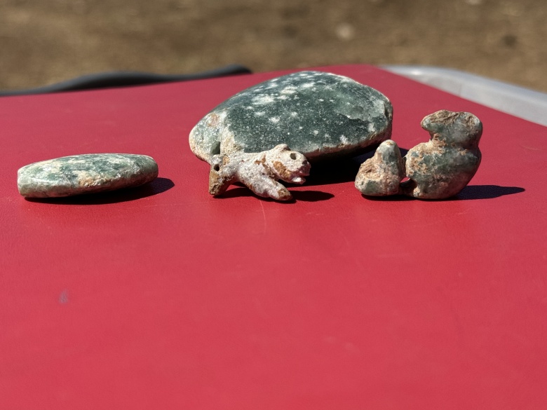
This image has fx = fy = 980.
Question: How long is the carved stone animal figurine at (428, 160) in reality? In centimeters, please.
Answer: 4.0

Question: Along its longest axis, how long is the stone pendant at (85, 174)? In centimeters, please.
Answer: 4.3

